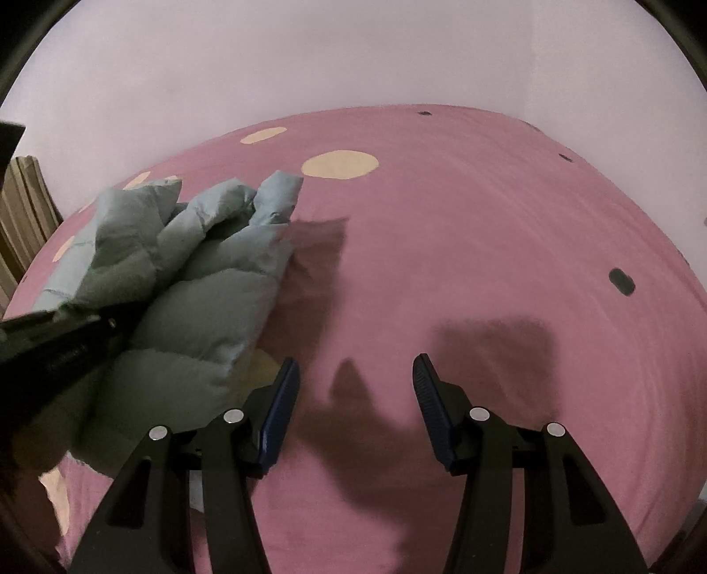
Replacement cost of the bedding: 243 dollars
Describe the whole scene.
A wide-angle view looks across a spotted fabric surface, probably a bed, in pink with beige and dark spots. A crumpled grey-green quilted cloth is bunched up on the left, and a plain pale wall is behind. Black gripper fingers reach in from the bottom edge.

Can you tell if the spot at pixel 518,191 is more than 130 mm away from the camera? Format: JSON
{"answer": true}

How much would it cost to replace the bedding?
243 dollars

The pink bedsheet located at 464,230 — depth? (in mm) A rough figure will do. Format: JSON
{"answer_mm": 243}

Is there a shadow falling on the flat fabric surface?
Yes, there is.

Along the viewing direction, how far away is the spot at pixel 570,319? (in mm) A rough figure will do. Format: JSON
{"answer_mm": 167}

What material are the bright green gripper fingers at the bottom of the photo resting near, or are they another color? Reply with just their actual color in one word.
Black

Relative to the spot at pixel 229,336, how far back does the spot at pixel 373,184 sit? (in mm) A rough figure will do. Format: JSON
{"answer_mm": 190}

